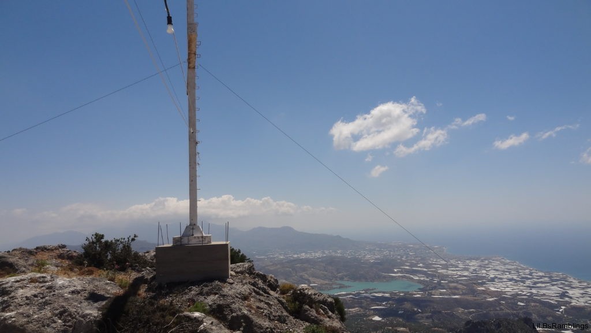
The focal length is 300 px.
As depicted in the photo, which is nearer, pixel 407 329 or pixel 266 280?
pixel 266 280

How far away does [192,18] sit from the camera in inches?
469

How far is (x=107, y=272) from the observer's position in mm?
12273

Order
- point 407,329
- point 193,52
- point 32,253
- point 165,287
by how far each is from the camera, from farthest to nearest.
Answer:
1. point 407,329
2. point 32,253
3. point 193,52
4. point 165,287

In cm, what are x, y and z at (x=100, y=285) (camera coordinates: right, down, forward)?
(-559, 342, 872)

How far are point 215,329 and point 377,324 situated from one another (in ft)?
256

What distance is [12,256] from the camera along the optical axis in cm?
1223

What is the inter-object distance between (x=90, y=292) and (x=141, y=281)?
263cm

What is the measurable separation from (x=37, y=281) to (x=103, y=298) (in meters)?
1.81

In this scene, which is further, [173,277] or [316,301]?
[316,301]

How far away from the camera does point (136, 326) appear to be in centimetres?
660

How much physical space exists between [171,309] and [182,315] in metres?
0.64

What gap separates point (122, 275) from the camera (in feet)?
39.9

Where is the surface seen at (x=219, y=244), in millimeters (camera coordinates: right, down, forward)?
(-2652, 2712, 10617)

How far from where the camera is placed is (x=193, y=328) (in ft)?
22.2

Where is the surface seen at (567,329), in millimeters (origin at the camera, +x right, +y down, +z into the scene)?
(56086, 33604, 62625)

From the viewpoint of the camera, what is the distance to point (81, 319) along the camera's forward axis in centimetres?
664

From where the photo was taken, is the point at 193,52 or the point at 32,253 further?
the point at 32,253

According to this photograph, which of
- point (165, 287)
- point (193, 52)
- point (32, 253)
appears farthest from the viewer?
point (32, 253)

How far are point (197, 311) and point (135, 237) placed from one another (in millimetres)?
12164

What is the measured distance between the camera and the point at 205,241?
11.0 m

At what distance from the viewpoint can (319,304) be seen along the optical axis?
40.1 ft

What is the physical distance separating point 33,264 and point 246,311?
9.85m
